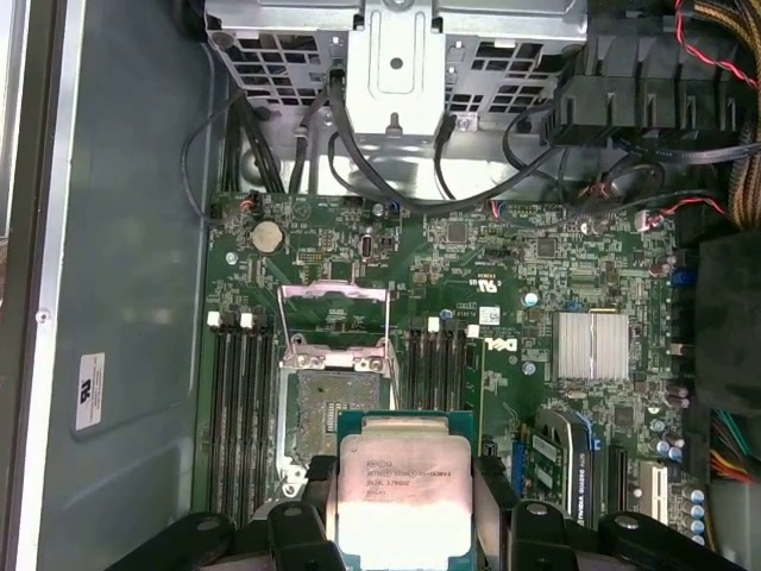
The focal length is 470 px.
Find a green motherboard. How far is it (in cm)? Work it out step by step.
Position in the image: (497, 302)
Edges: (202, 356), (670, 362)
Size in pixels = √((670 - 202)² + (362 - 356)²) = 468 px
Physical size ≈ 30.1 cm
Distance from the camera = focal length × physical size / size in pixels = 470 × 30.1 / 468 = 30.2 cm
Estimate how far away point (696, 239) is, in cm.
28.7
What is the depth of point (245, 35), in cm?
24.1
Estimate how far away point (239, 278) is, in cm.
30.7
